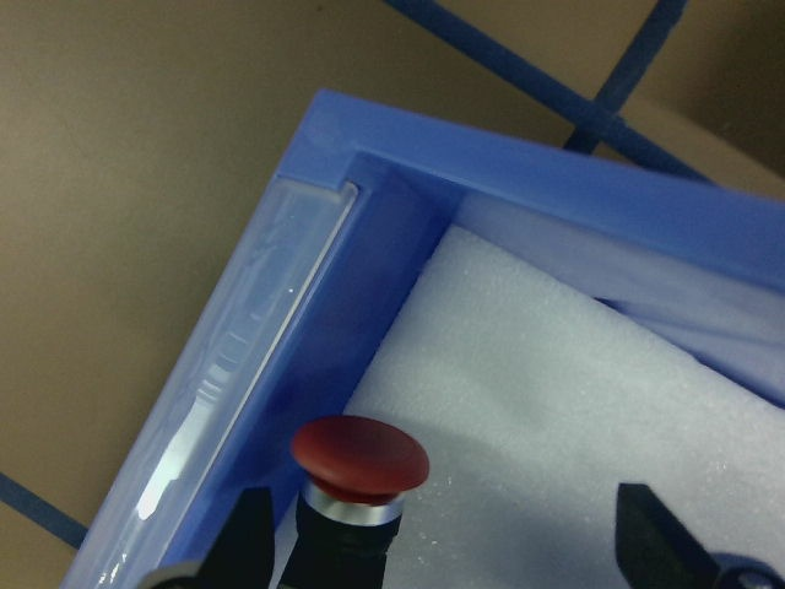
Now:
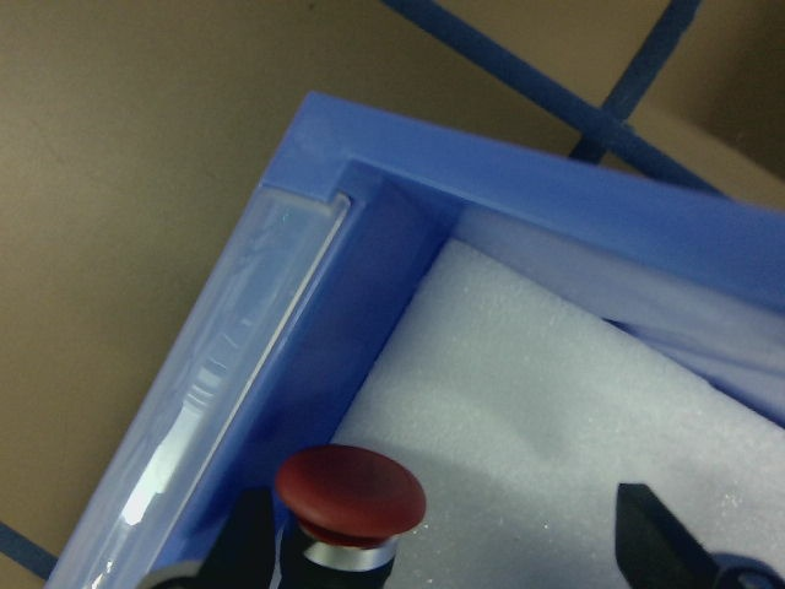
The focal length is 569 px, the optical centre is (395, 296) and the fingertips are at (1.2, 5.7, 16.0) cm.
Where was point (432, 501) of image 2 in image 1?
[436, 468]
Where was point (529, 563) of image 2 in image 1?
[527, 526]
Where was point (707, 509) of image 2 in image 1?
[692, 476]
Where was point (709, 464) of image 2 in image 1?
[695, 433]
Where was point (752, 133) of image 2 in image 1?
[737, 123]
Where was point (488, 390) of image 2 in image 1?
[487, 366]
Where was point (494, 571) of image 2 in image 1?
[494, 533]
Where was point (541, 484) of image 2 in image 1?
[537, 452]
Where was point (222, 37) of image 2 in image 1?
[236, 38]
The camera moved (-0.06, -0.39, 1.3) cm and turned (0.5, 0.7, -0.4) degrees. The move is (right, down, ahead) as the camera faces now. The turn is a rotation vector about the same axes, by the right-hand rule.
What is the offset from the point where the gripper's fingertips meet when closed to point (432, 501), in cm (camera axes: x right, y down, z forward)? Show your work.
In image 1: (436, 468)
Lens distortion: small
Corrected for the turn = (436, 468) rotated by (-0.5, -0.7, 0.4) degrees = (428, 474)
Disparity in y = 474 − 501 = -27 px
Pixels from centre = 474 − 296 = 178 px
Depth = (focal length × move down − pixels from centre × move ahead) / disparity = (569 × (-0.39) − 178 × 1.3) / (-27) = (-221.91 − 231.4) / (-27) = -453.31 / (-27) = 16.8 cm
Right of the camera = (x − centre x) × depth / focal length = (432 − 395) × 16.8 / 569 = 1.1 cm
Down from the camera = (y − centre y) × depth / focal length = (501 − 296) × 16.8 / 569 = 6.1 cm
From the fingertips = (right, down, depth) − fingertips = (1.1, 6.1, 16.8) − (1.2, 5.7, 16.0) = (-0.1, 0.4, 0.8) cm
Between the fingers? maybe
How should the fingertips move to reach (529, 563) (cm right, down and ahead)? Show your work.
In image 1: (527, 526)
Lens distortion: small
Corrected for the turn = (527, 526) rotated by (-0.5, -0.7, 0.4) degrees = (519, 532)
Disparity in y = 532 − 563 = -31 px
Pixels from centre = 532 − 296 = 236 px
Depth = (focal length × move down − pixels from centre × move ahead) / disparity = (569 × (-0.39) − 236 × 1.3) / (-31) = (-221.91 − 306.8) / (-31) = -528.71 / (-31) = 17.1 cm
Right of the camera = (x − centre x) × depth / focal length = (529 − 395) × 17.1 / 569 = 4.0 cm
Down from the camera = (y − centre y) × depth / focal length = (563 − 296) × 17.1 / 569 = 8.0 cm
From the fingertips = (right, down, depth) − fingertips = (4.0, 8.0, 17.1) − (1.2, 5.7, 16.0) = (2.8, 2.3, 1.1) cm
Between the fingers? no
